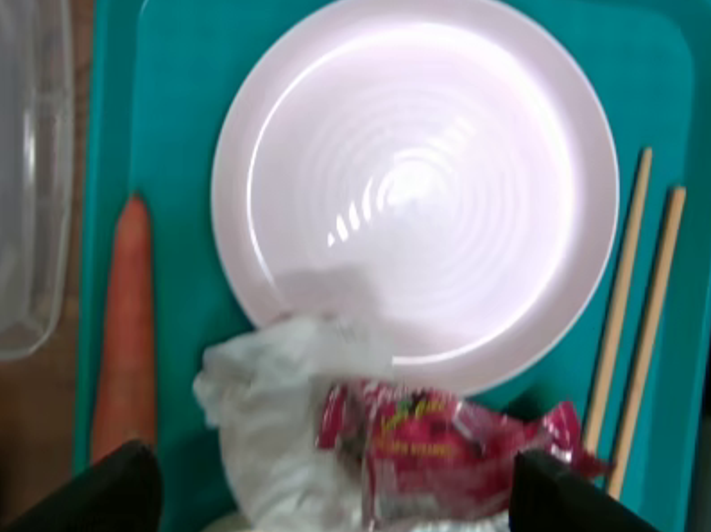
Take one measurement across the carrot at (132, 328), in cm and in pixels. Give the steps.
True span ≈ 2.1 cm
Edges: (104, 328), (154, 328)
Span in pixels = 154 − 104 = 50 px
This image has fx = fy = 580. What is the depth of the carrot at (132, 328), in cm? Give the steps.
Depth = focal length × true span ÷ span in pixels = 580 × 2.1 ÷ 50 = 24.4 cm
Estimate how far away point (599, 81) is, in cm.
28.4
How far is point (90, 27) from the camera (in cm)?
26.0
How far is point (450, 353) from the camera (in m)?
0.283
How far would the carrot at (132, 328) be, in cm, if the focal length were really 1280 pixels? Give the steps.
Depth = focal length × true span ÷ span in pixels = 1280 × 2.1 ÷ 50 = 53.8 cm
